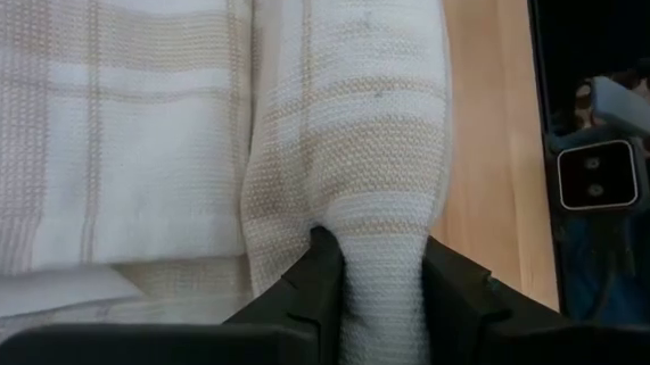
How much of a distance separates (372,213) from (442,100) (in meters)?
0.040

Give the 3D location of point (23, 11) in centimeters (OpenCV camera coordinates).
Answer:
(-8.7, -4.9, 11.0)

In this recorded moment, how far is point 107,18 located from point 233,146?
56 millimetres

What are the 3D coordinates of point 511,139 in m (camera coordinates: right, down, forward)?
(0.131, -0.030, 0.253)

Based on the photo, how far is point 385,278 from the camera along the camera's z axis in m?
0.083

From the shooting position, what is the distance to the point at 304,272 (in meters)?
0.077

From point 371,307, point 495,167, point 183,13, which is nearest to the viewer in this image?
point 371,307

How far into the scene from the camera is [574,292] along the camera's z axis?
0.827 ft

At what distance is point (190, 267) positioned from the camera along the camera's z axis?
0.124 meters

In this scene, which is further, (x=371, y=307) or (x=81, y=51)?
(x=81, y=51)

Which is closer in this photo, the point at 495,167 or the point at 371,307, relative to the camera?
the point at 371,307

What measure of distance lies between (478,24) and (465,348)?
0.253 meters

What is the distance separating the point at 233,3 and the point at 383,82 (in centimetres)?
7.6

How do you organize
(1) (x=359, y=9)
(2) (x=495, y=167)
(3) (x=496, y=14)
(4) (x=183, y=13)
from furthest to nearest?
(3) (x=496, y=14)
(2) (x=495, y=167)
(4) (x=183, y=13)
(1) (x=359, y=9)

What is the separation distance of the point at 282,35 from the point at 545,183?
23.8cm

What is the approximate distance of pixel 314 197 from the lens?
10.2cm

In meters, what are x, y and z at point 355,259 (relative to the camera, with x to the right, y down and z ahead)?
(0.007, 0.018, 0.086)

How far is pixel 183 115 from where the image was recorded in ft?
0.422

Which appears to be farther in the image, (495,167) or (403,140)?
(495,167)

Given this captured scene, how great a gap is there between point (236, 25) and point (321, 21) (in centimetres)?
4.4

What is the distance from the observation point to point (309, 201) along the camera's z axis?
105mm

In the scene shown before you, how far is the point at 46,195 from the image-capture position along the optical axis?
0.103 m

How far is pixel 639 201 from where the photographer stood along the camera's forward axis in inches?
8.75
